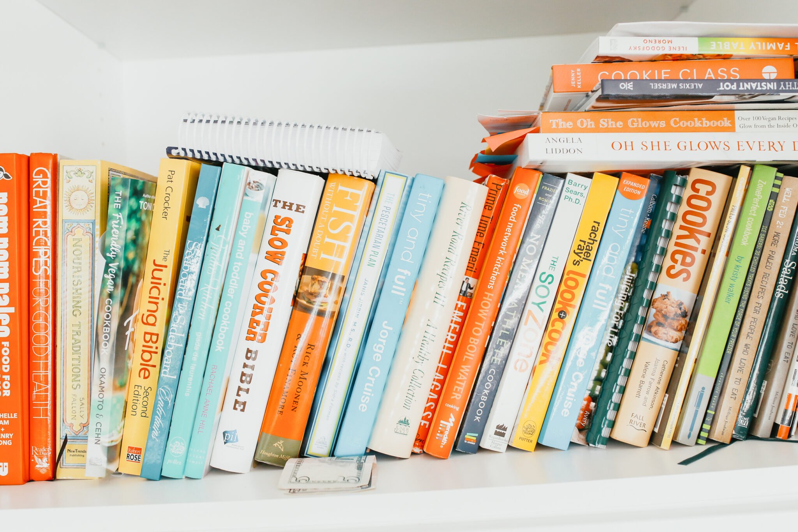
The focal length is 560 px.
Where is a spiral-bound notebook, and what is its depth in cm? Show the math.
Location: (286, 144)
Endpoints: (177, 135), (401, 155)
Apparent size = √((401 − 177)² + (155 − 135)²) = 225 px
Physical size ≈ 18.2 cm
Depth = focal length × physical size / apparent size = 560 × 18.2 / 225 = 45.3 cm
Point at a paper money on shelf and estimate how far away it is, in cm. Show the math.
Location: (328, 474)
Endpoints: (280, 478), (374, 471)
Apparent size = √((374 − 280)² + (478 − 471)²) = 94 px
Physical size ≈ 7.1 cm
Depth = focal length × physical size / apparent size = 560 × 7.1 / 94 = 42.3 cm
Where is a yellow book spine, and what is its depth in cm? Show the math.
Location: (157, 302)
Endpoints: (128, 472), (179, 161)
Apparent size = √((179 − 128)² + (472 − 161)²) = 315 px
Physical size ≈ 24.8 cm
Depth = focal length × physical size / apparent size = 560 × 24.8 / 315 = 44.1 cm
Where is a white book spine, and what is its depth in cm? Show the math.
Location: (266, 317)
Endpoints: (227, 468), (302, 174)
Apparent size = √((302 − 227)² + (468 − 174)²) = 303 px
Physical size ≈ 24.4 cm
Depth = focal length × physical size / apparent size = 560 × 24.4 / 303 = 45.1 cm
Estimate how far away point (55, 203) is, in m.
0.44
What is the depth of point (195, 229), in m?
0.44
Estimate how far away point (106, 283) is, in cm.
43.8
